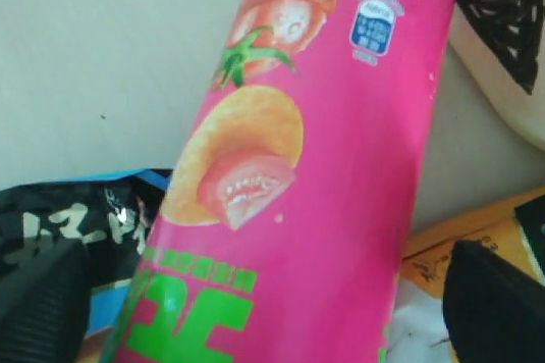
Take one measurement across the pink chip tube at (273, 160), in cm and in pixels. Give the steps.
Physical size: about 5.7 cm
Opposite edges: (187, 142), (416, 191)
Apparent size = sqrt((416 - 187)^2 + (191 - 142)^2) = 234 px
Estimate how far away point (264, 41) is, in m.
0.121
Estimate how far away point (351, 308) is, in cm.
10.3
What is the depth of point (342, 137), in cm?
11.0
